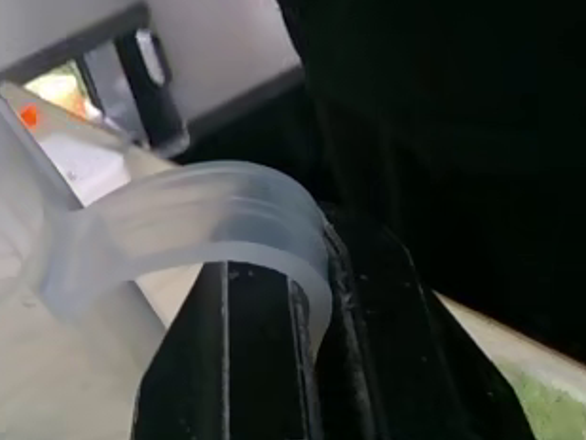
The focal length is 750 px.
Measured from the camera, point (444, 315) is 7.4 cm away.
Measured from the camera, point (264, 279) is 7.5 cm away.
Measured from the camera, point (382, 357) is 6.8 cm away.
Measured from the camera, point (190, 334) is 6.8 cm away.
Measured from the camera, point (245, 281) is 7.4 cm away.
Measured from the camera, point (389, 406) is 6.4 cm away.
